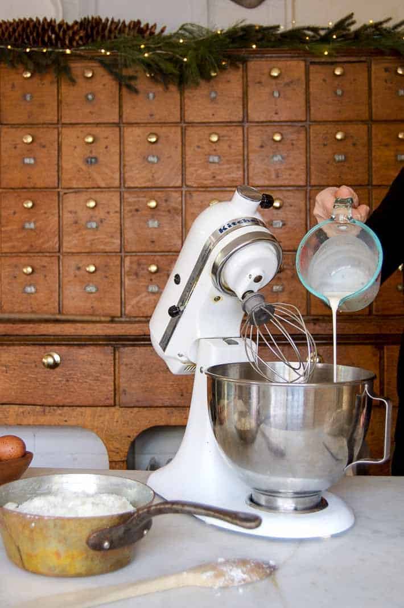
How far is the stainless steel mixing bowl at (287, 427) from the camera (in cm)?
80.1
